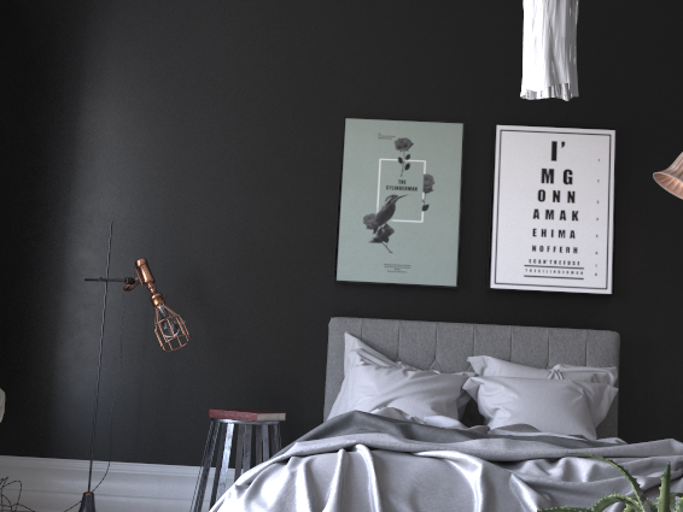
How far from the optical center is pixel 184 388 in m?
6.82

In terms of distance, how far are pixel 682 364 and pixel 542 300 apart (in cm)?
95

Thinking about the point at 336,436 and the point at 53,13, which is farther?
the point at 53,13

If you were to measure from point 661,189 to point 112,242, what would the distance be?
3.53 meters

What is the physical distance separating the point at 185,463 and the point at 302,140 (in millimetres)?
2177

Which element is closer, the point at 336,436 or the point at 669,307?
the point at 336,436

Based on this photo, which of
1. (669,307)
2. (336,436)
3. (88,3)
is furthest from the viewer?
(88,3)

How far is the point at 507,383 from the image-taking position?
6.09m

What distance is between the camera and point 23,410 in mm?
6865

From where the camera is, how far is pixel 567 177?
6748mm

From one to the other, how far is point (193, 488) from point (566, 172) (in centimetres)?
307

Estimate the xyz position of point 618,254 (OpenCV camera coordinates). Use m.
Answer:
(1.76, -0.01, 6.73)

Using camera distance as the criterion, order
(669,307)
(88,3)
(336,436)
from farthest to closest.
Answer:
1. (88,3)
2. (669,307)
3. (336,436)

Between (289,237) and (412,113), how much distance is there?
3.71ft

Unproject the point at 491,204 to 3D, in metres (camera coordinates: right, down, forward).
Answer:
(0.95, -0.33, 6.75)

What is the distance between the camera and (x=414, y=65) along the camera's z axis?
6.93 metres

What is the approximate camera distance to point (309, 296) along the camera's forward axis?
22.4 feet

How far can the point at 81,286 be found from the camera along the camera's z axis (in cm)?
692

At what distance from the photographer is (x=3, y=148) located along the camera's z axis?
704cm

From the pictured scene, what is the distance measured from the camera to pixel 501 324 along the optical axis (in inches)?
265

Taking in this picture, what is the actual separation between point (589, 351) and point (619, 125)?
148 centimetres

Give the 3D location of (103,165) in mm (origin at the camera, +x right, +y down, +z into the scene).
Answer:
(-1547, -590, 6991)

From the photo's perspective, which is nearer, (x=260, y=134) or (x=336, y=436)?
(x=336, y=436)
